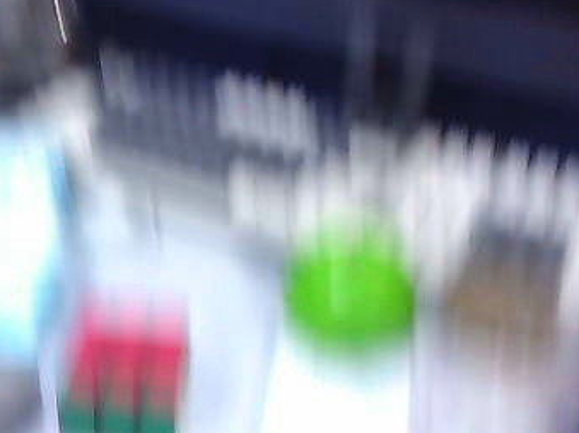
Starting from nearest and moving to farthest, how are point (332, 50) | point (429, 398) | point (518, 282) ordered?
point (429, 398)
point (518, 282)
point (332, 50)

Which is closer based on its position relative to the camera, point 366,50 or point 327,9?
point 327,9

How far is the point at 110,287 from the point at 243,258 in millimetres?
95

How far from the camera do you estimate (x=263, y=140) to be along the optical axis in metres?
0.583

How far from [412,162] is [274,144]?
0.330 ft

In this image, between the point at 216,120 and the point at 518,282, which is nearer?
the point at 518,282

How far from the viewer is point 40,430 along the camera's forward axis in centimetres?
38.4

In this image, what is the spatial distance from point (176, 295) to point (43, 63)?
293 mm

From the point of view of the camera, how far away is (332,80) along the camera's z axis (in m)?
0.638

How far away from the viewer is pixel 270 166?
0.559m

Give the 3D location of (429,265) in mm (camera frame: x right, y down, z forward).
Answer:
(86, 30, 491)

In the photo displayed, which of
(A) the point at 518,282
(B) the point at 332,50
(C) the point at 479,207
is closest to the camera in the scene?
(A) the point at 518,282

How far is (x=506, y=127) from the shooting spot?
1.975 feet

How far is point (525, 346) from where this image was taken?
422mm

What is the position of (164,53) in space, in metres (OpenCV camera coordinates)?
(-0.111, -0.146, 0.690)

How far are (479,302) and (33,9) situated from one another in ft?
1.434

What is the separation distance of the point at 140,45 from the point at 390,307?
38.5 cm

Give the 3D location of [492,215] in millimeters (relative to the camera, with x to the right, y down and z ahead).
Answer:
(132, 0, 526)

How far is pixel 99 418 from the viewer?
360 mm

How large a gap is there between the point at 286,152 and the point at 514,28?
18.6cm

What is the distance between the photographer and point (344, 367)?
0.444 meters

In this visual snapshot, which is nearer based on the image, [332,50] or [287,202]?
[287,202]

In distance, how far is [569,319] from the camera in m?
0.452
